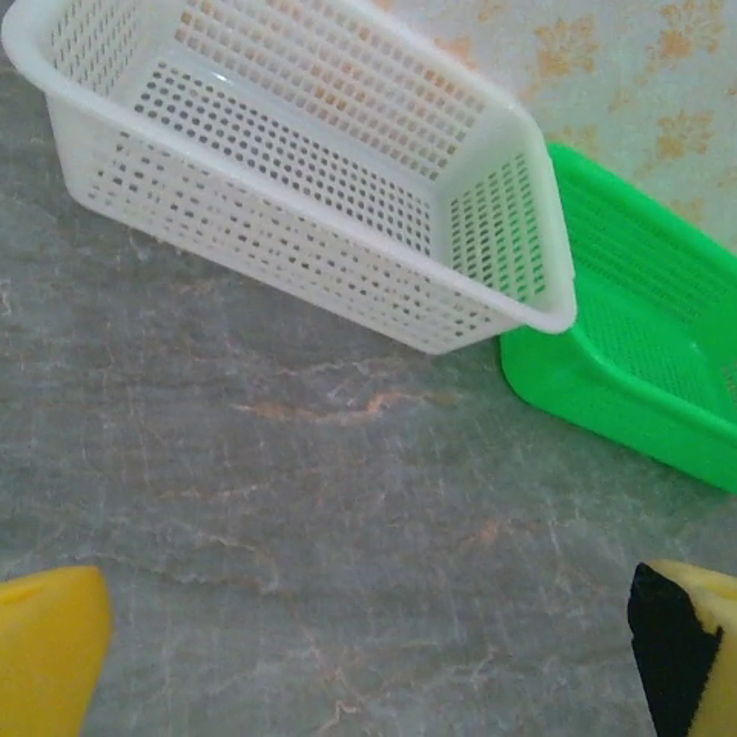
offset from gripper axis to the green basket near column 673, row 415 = Right by 22 centimeters, down by 14 centimeters
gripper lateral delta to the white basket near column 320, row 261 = Left by 3 centimeters
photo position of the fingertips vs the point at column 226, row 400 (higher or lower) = Lower
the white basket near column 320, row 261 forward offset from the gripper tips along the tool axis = 28 centimeters
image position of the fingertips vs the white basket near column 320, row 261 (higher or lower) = Lower
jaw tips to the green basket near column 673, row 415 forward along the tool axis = 30 centimeters
